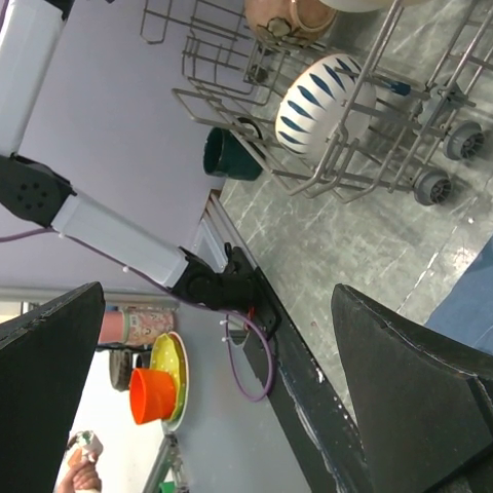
The TCP must translate sideways to align with the brown glazed mug, by 84 millimeters right.
The estimated depth of the brown glazed mug from the camera is 478 millimeters.
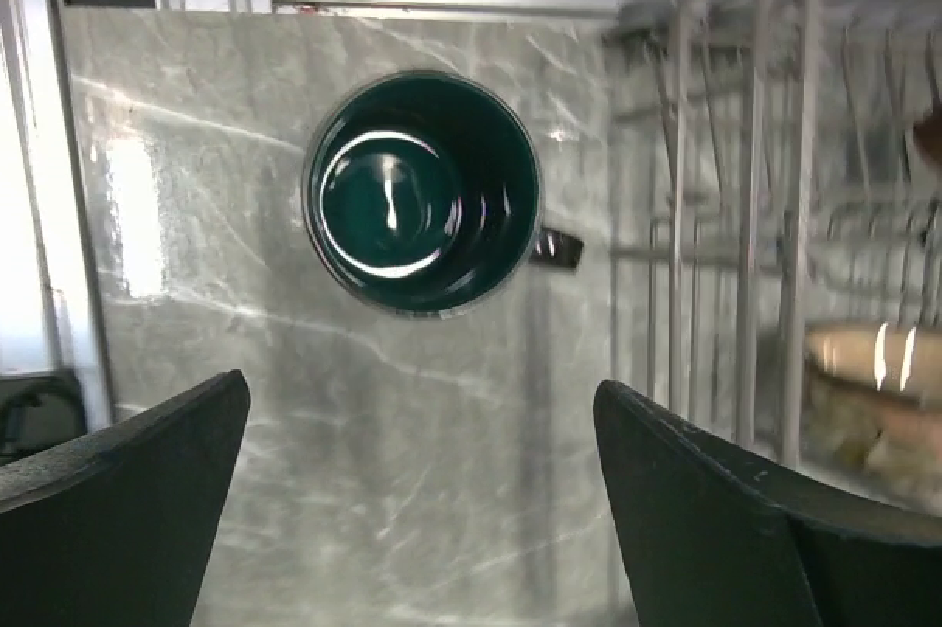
The TCP must translate sideways to align with the tan round dish at <874, 373>, by 209 millimeters right.
The estimated depth of the dark mug from the camera is 299 millimeters.
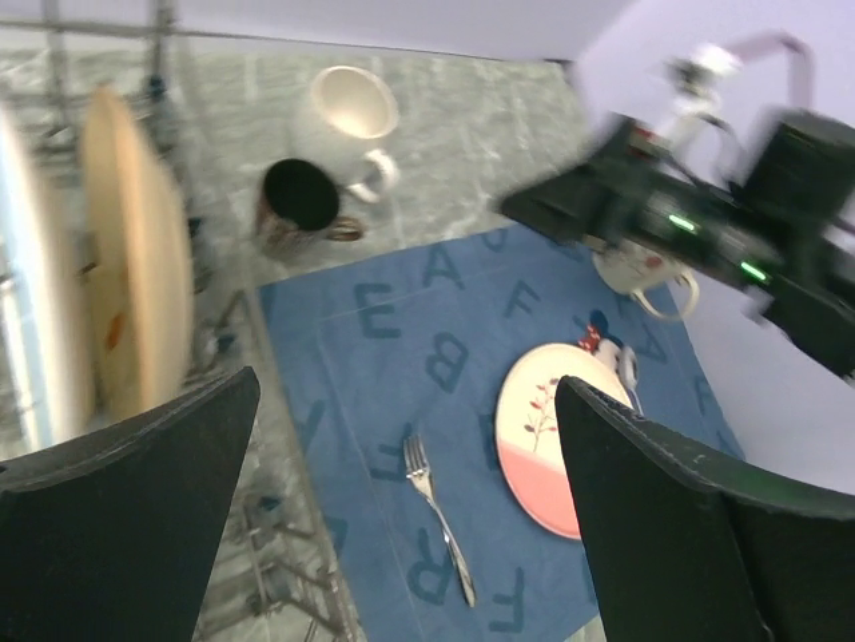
The TCP must translate sideways to align with the white mug at <342, 110>, by 81 millimeters left.
The estimated depth of the dish rack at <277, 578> from the camera is 409 millimeters.
